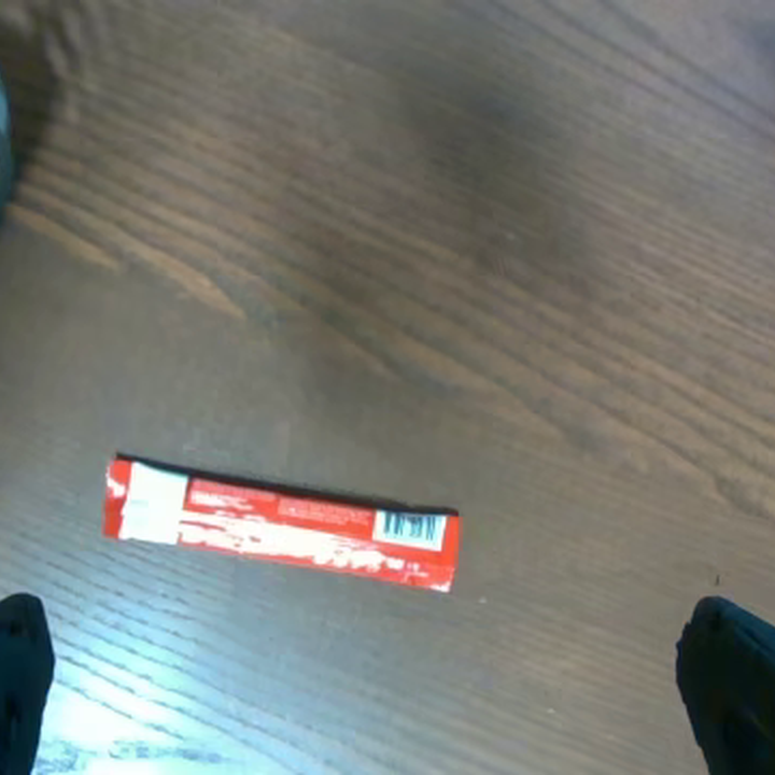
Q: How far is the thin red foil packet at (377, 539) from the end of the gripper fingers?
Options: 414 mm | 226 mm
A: 226 mm
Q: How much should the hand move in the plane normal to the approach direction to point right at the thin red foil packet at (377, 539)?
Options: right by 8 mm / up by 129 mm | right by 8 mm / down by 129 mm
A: right by 8 mm / down by 129 mm
